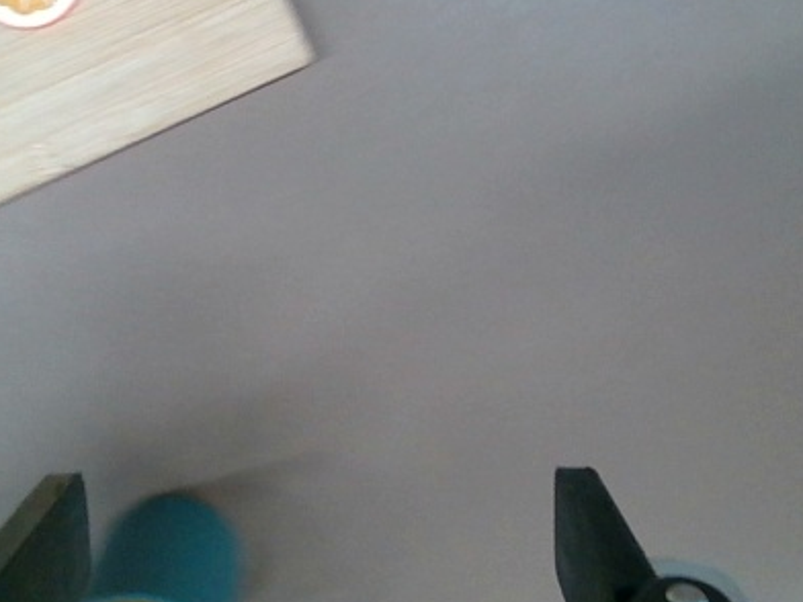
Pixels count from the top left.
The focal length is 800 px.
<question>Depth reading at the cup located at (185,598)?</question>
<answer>13.2 in</answer>
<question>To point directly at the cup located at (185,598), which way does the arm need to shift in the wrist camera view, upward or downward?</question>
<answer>down</answer>
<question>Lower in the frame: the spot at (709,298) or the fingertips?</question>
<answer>the fingertips</answer>
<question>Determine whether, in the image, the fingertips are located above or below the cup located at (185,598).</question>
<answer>above</answer>
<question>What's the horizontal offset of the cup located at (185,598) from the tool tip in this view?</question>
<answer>left 2.7 in</answer>
